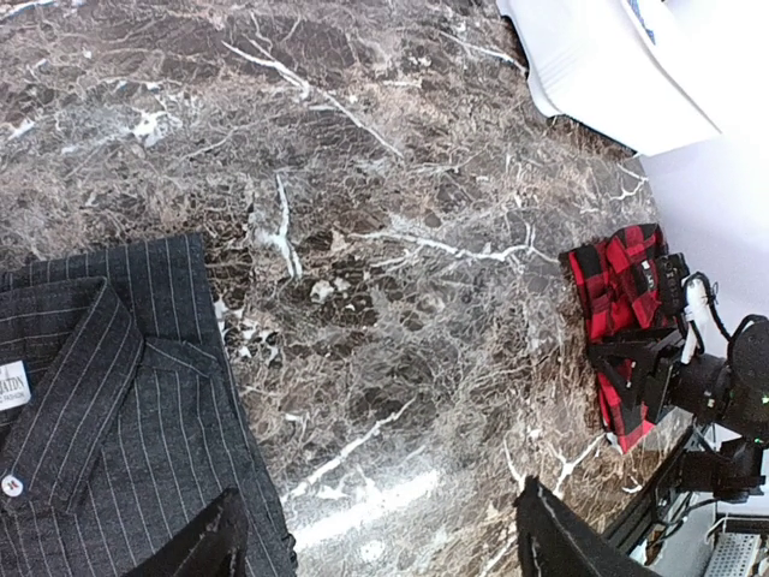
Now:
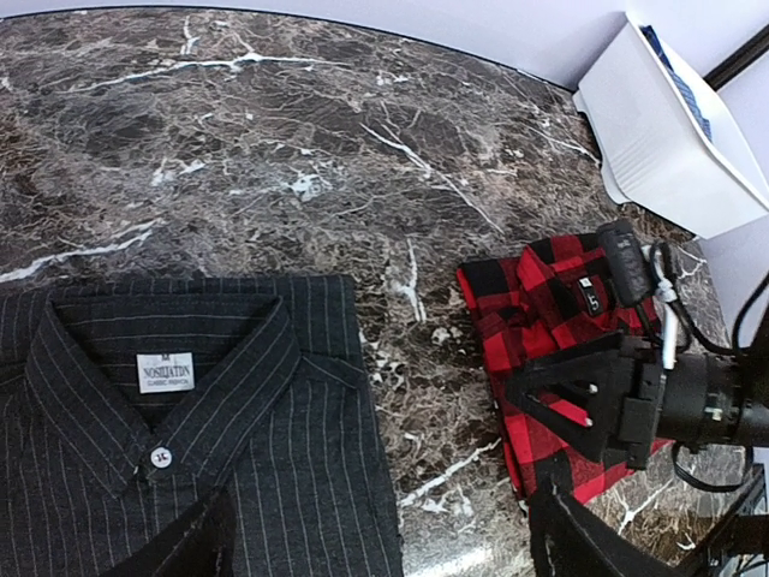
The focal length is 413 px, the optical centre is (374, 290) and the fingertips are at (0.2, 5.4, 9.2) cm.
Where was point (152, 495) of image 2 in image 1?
[14, 525]
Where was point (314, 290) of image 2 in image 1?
[153, 259]
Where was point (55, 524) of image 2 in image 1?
out of view
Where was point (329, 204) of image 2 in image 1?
[178, 146]
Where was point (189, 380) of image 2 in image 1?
[24, 392]
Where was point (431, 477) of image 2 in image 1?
[324, 461]
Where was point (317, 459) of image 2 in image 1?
[180, 462]
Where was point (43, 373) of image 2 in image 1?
out of view
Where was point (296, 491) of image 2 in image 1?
[159, 503]
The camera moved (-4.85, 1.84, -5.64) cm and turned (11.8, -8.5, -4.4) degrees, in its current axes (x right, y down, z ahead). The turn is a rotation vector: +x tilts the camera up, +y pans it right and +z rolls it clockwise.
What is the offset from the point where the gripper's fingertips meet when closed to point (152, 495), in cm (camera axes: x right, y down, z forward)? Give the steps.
Same point in image 1: (14, 525)
Lens distortion: too large to triangulate
Depth ≈ 18.1 cm
Right of the camera ≈ -11.9 cm
Down from the camera ≈ 11.0 cm
From the fingertips = (right, down, depth) - fingertips = (-11.9, 11.0, 18.1) - (0.2, 5.4, 9.2) = (-12.1, 5.6, 8.9) cm
Between the fingers? no
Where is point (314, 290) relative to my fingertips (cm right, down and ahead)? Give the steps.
Same point in image 1: (153, 259)
Lens distortion: too large to triangulate
Depth ≈ 27.3 cm
Right of the camera = (x - centre x) × depth / focal length = (314 - 374) × 27.3 / 413 = -4.0 cm
Down from the camera = (y - centre y) × depth / focal length = (290 - 290) × 27.3 / 413 = 0.0 cm
From the fingertips = (right, down, depth) - fingertips = (-4.0, 0.0, 27.3) - (0.2, 5.4, 9.2) = (-4.2, -5.4, 18.1) cm
Between the fingers? no
